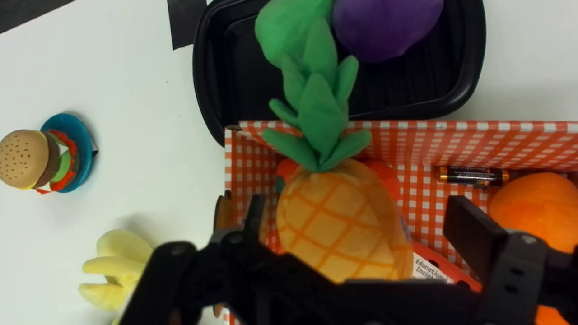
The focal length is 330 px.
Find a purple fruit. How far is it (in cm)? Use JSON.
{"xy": [380, 25], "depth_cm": 24.3}
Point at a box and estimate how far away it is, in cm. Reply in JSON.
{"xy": [416, 145], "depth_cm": 21.7}
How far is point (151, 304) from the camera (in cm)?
8.6
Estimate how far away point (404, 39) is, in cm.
25.0
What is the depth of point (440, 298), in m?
0.09
